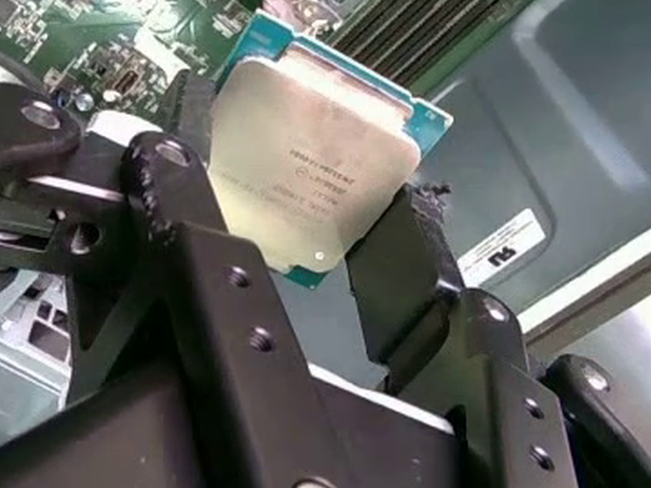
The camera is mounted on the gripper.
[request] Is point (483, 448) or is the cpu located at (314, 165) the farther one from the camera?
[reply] cpu located at (314, 165)
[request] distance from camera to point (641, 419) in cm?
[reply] 11.3
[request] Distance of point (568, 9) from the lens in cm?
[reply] 29.0
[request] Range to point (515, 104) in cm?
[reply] 27.5
